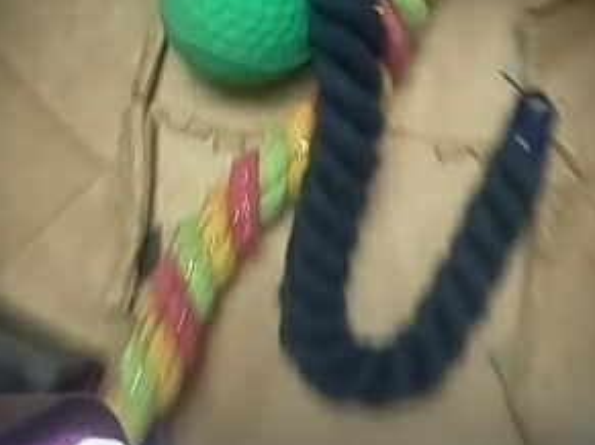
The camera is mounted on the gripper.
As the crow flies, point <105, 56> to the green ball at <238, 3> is 1.9 inches.
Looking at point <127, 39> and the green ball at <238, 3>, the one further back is point <127, 39>.
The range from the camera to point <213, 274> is 7.0 inches.
